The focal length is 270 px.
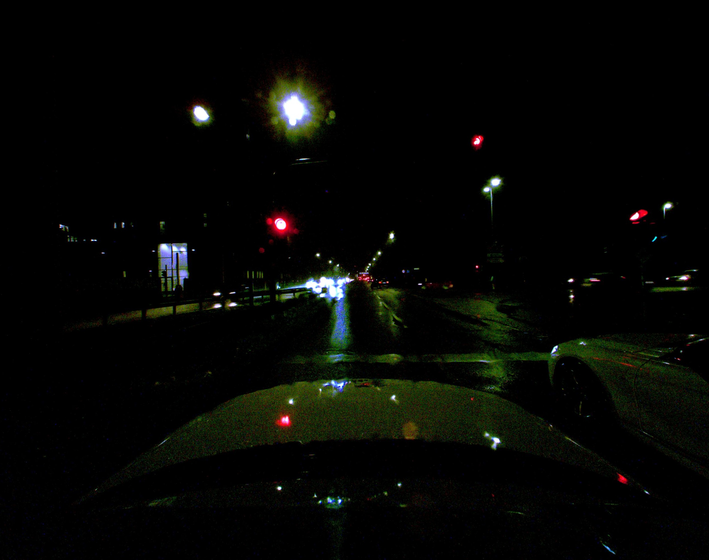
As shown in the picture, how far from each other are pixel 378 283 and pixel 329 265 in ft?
27.5

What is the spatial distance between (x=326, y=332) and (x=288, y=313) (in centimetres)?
301

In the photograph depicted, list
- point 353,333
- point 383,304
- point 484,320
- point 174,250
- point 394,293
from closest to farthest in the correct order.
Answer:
1. point 353,333
2. point 484,320
3. point 383,304
4. point 394,293
5. point 174,250

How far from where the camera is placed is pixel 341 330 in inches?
320

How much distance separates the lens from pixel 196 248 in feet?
140

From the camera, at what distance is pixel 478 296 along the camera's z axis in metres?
19.6

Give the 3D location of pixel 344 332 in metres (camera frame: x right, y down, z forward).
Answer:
(-0.44, 1.59, 7.87)

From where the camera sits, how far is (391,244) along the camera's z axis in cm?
6789

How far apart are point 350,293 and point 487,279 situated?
24.5 m

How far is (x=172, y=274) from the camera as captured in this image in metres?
28.2

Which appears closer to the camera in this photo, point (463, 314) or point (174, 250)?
point (463, 314)

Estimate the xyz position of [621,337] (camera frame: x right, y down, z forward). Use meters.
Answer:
(2.62, 0.58, 2.66)

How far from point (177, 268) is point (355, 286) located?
76.9ft

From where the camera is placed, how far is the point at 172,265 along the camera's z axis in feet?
92.8

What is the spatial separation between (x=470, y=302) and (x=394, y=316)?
7.17m

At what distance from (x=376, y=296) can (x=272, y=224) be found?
1328cm

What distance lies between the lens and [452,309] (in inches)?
494

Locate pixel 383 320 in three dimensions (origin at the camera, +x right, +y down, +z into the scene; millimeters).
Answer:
(875, 1550, 9830)

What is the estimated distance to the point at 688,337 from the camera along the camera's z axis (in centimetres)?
202

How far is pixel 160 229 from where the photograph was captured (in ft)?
140

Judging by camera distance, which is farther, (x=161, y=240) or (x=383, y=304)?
(x=161, y=240)

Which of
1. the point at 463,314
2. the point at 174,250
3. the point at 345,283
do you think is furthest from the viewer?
the point at 345,283

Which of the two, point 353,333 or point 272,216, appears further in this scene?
point 272,216
